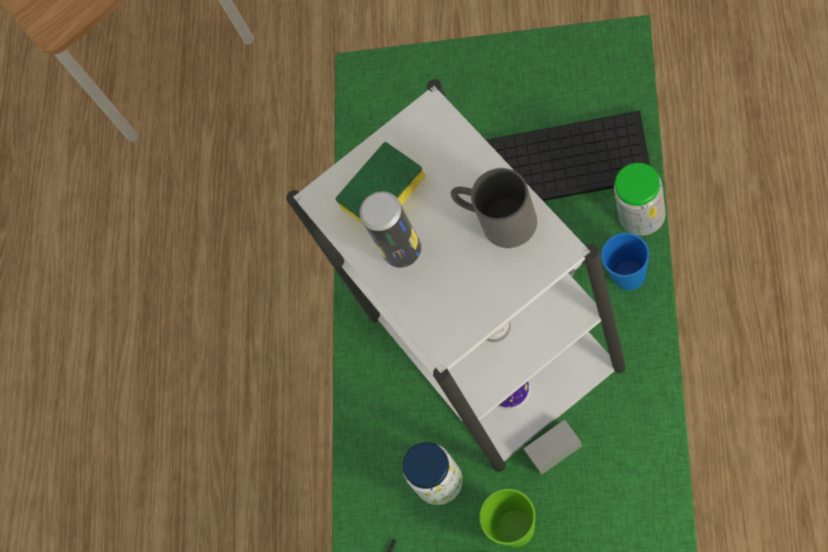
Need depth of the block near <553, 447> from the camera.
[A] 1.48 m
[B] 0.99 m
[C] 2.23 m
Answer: C
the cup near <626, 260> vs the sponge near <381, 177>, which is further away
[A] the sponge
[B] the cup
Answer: B
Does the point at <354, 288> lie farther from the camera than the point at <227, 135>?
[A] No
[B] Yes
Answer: A
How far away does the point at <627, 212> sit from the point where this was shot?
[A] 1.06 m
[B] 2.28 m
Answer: B
